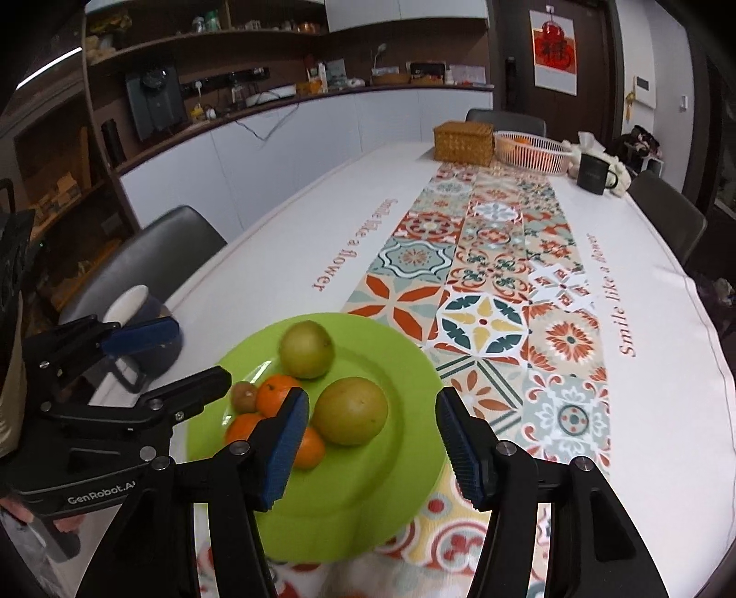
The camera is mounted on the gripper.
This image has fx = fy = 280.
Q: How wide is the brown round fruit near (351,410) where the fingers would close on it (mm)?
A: 47 millimetres
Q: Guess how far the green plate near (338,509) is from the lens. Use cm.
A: 16 centimetres
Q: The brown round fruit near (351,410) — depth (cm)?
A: 17 centimetres
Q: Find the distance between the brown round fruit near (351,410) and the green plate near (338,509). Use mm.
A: 74 millimetres
